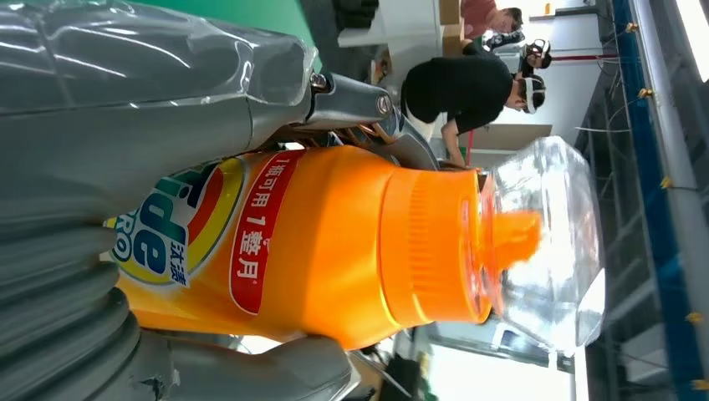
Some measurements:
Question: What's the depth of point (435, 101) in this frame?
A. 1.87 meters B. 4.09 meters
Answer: A

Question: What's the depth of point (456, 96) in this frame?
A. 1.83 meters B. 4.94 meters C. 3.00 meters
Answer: A

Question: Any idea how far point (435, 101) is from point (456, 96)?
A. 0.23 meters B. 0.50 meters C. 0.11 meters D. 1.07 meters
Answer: C

